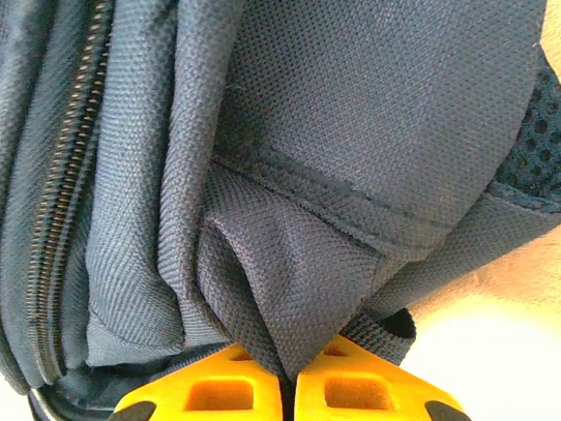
What's the camera depth reading for point (265, 141)?
a) 3.6 cm
b) 1.8 cm
c) 0.9 cm
d) 7.0 cm

d) 7.0 cm

What's the distance to point (253, 115) from the camera position?
a) 6.9 cm
b) 11.1 cm

a) 6.9 cm

Compute the depth of point (99, 307) in camera coordinates.
a) 1.8 cm
b) 5.0 cm
c) 3.0 cm
d) 8.2 cm

d) 8.2 cm

Distance, point (253, 115) to point (313, 394)?
a) 2.3 cm
b) 1.2 cm
c) 9.6 cm
d) 4.7 cm

d) 4.7 cm

Say the depth of point (84, 219).
a) 36.7 cm
b) 8.4 cm
c) 17.5 cm
d) 76.7 cm

b) 8.4 cm

From the camera's point of view, is point (372, 228) more than 4 cm away?
a) Yes
b) No

a) Yes

